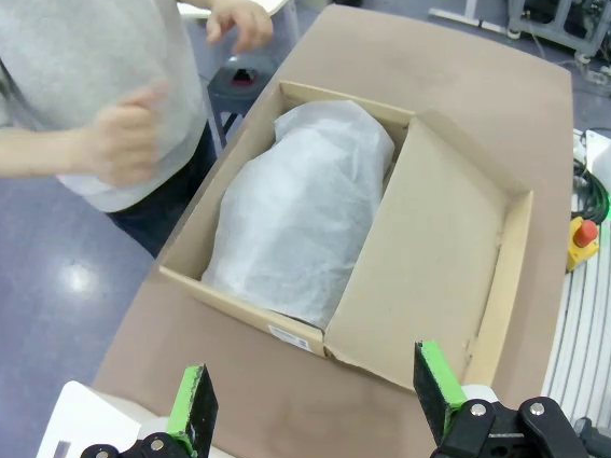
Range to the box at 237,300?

approx. 402 mm

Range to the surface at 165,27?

approx. 538 mm

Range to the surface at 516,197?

approx. 514 mm

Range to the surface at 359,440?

approx. 430 mm

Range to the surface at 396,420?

approx. 437 mm

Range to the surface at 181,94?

approx. 635 mm

